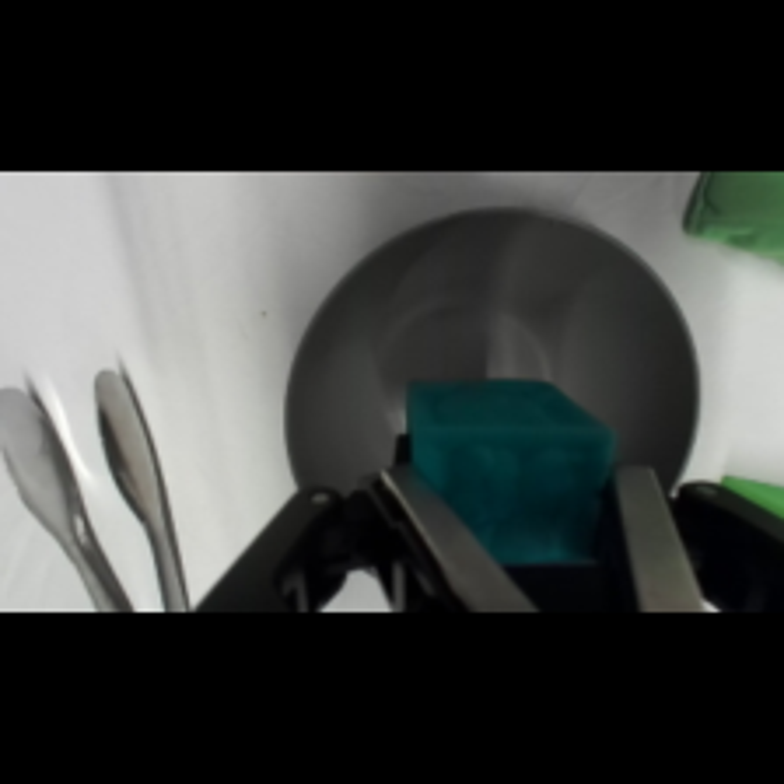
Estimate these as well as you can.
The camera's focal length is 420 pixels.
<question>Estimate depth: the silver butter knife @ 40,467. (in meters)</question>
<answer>0.230 meters</answer>
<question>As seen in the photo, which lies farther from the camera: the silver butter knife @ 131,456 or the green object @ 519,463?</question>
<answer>the silver butter knife</answer>
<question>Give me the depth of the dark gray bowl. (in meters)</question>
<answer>0.221 meters</answer>
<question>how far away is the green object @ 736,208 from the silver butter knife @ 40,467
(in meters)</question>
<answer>0.379 meters</answer>
